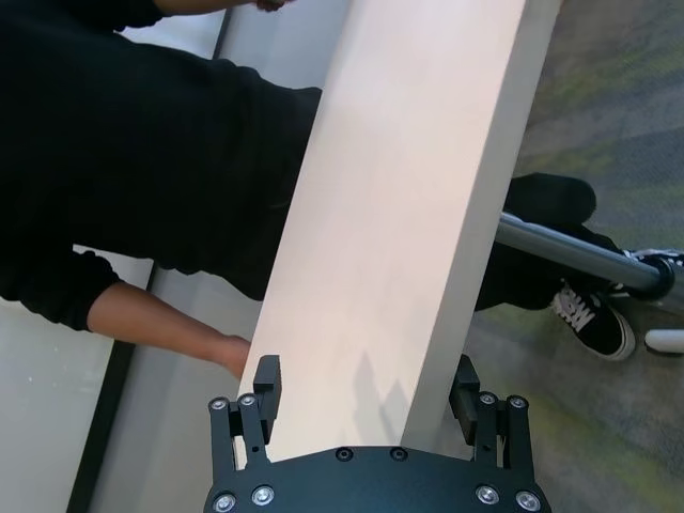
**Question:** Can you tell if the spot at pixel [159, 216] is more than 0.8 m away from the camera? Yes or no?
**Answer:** no

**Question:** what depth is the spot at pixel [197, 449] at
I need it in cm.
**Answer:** The spot at pixel [197, 449] is at a depth of 124.4 cm.

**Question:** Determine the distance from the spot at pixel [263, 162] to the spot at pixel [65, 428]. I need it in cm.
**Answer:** The vector from the spot at pixel [263, 162] to the spot at pixel [65, 428] has a length of 97.2 cm.

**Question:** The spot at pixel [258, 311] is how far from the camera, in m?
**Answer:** From where the picture was taken, the spot at pixel [258, 311] is about 1.254 m away.

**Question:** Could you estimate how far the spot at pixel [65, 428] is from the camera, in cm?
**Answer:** The z-distance from the camera to the spot at pixel [65, 428] is 111.8 cm.

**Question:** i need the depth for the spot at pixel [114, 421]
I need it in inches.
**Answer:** The z-distance from the camera to the spot at pixel [114, 421] is 45.8 in.

